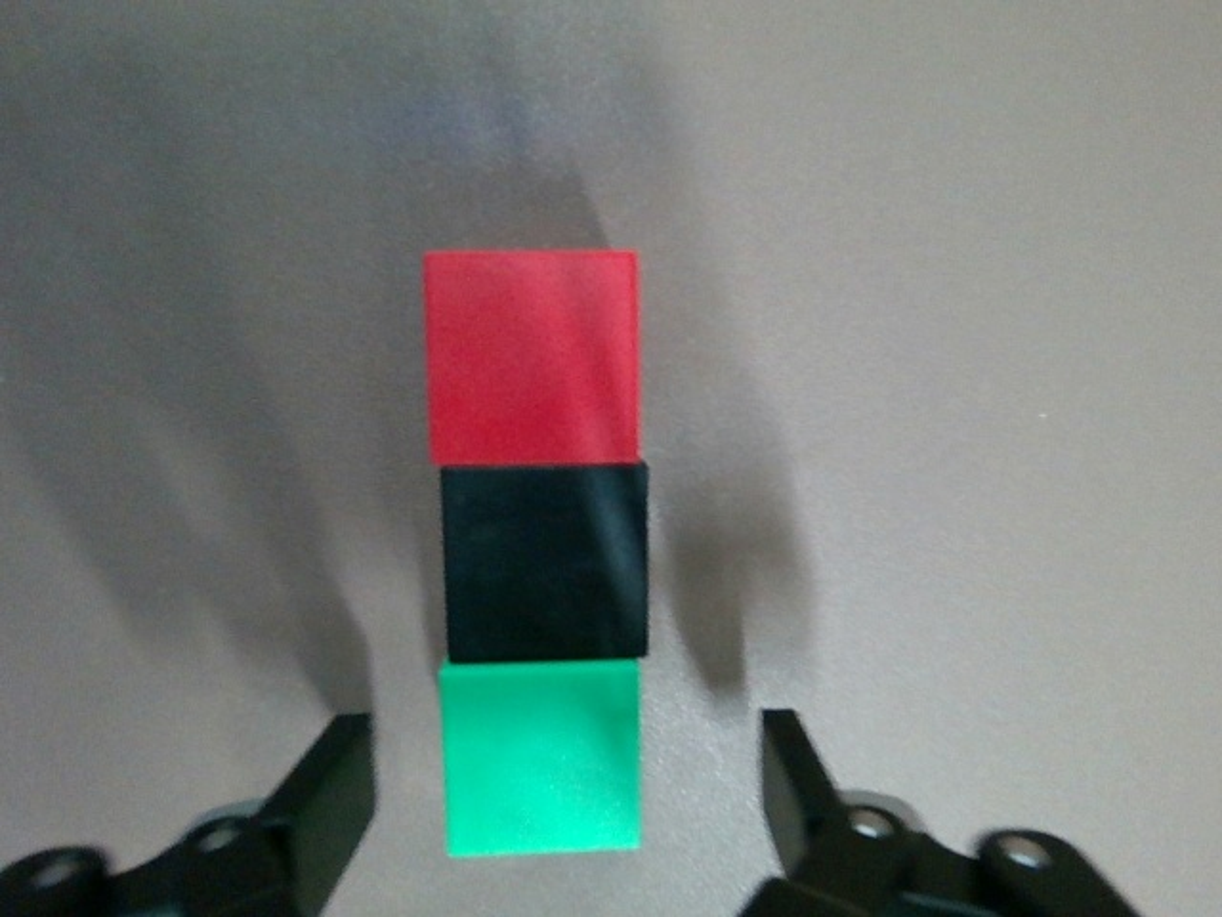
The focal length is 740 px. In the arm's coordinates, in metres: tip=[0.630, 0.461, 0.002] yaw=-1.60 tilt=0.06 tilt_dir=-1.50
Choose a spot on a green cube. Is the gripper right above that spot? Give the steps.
Green cube: pixel (545, 759)
Going straight down, the gripper lands at: (567, 730)
Gap right in the picture ≈ -0.003 m
Gap up in the picture ≈ 0.010 m (measured in the arm's xy plane; from this camera angle, the point appears below the landing spot)
Picture right, in the arm's axes = (cos(yaw), sin(yaw)) = (cos(-1.60), sin(-1.60)) = (-0.029, -1.000)
Picture up, in the arm's axes = (-sin(yaw), cos(yaw)) = (1.000, -0.029)
Move = gap right × picture right + gap up × picture up = -0.003 × (-0.029, -1.000) + 0.010 × (1.000, -0.029) = (0.010, 0.003) m
New position = tip + move = (0.630, 0.461) + (0.010, 0.003) = (0.640, 0.464) m
Distance to move = √(0.010² + 0.003²) = 0.010 m
Lined up (within 0.02 m)? 0.010 < 0.02, so yes
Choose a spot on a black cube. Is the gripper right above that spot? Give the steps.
Black cube: pixel (545, 564)
Going straight down, the gripper lands at: (567, 730)
Gap right in the picture ≈ -0.002 m
Gap up in the picture ≈ 0.045 m
Picture right, in the arm's axes = (cos(yaw), sin(yaw)) = (cos(-1.60), sin(-1.60)) = (-0.029, -1.000)
Picture up, in the arm's axes = (-sin(yaw), cos(yaw)) = (1.000, -0.029)
Move = gap right × picture right + gap up × picture up = -0.002 × (-0.029, -1.000) + 0.045 × (1.000, -0.029) = (0.045, 0.001) m
New position = tip + move = (0.630, 0.461) + (0.045, 0.001) = (0.675, 0.462) m
Distance to move = √(0.045² + 0.001²) = 0.045 m
Lined up (within 0.02 m)? 0.045 ≥ 0.02, so no
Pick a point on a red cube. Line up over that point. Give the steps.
Red cube: pixel (533, 356)
Going straight down, the gripper lands at: (567, 730)
Gap right in the picture ≈ -0.003 m
Gap up in the picture ≈ 0.081 m
Picture right, in the arm's axes = (cos(yaw), sin(yaw)) = (cos(-1.60), sin(-1.60)) = (-0.029, -1.000)
Picture up, in the arm's axes = (-sin(yaw), cos(yaw)) = (1.000, -0.029)
Move = gap right × picture right + gap up × picture up = -0.003 × (-0.029, -1.000) + 0.081 × (1.000, -0.029) = (0.081, 0.001) m
New position = tip + move = (0.630, 0.461) + (0.081, 0.001) = (0.711, 0.462) m
Distance to move = √(0.081² + 0.001²) = 0.081 m
Already lined up (within 0.02 m)? 0.081 ≥ 0.02, so no
